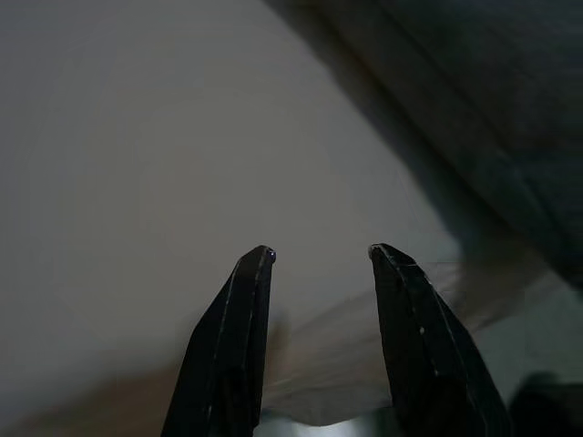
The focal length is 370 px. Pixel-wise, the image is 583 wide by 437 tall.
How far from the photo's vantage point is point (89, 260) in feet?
0.651

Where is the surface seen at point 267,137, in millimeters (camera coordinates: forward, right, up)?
(264, -19, 57)

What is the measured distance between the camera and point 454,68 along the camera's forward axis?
20.7cm

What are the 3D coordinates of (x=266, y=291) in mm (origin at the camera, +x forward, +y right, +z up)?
(95, -7, -19)

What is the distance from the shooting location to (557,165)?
17.9 centimetres

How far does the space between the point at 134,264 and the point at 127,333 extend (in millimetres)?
37

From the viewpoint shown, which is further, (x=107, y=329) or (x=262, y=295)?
(x=107, y=329)

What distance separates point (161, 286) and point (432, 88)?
0.198 m

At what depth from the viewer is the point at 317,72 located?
315 millimetres

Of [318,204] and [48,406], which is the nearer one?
[48,406]

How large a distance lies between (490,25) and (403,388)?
0.616 feet

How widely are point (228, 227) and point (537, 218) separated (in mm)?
170

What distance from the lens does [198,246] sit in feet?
0.690

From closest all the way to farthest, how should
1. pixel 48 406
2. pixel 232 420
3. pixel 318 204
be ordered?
1. pixel 232 420
2. pixel 48 406
3. pixel 318 204

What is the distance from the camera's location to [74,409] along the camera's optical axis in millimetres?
168

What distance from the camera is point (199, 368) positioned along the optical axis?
0.068 meters

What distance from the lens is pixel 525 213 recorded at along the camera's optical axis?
20.1cm
